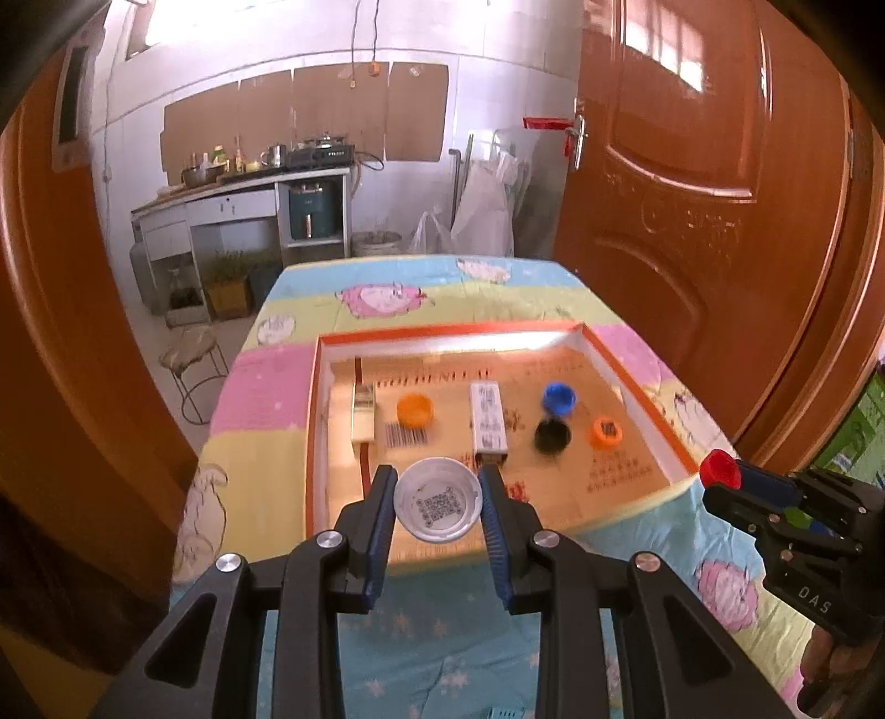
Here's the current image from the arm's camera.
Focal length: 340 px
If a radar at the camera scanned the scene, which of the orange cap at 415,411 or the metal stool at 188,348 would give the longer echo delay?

the metal stool

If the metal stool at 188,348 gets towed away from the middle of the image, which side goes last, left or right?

right

